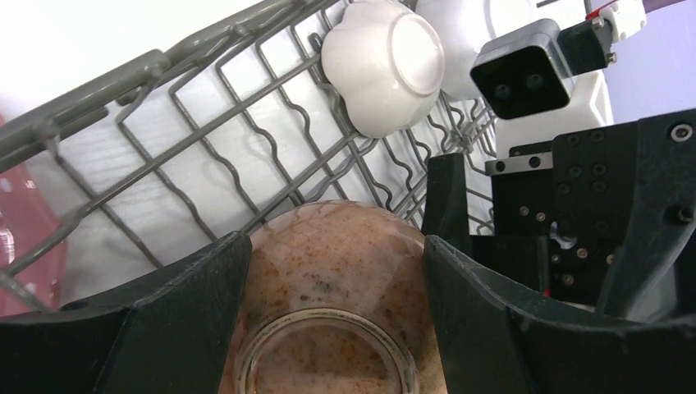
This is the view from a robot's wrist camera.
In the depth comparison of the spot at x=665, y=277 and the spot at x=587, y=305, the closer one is the spot at x=665, y=277.
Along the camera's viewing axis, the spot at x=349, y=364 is 0.130 meters out.
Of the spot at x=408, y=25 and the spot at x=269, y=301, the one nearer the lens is the spot at x=269, y=301.
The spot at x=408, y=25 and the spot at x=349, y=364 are 0.194 meters apart.
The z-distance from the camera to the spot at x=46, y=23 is 0.148 meters.
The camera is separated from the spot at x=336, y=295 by 0.131 meters.
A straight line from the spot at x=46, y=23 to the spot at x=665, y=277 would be 0.261 meters long.
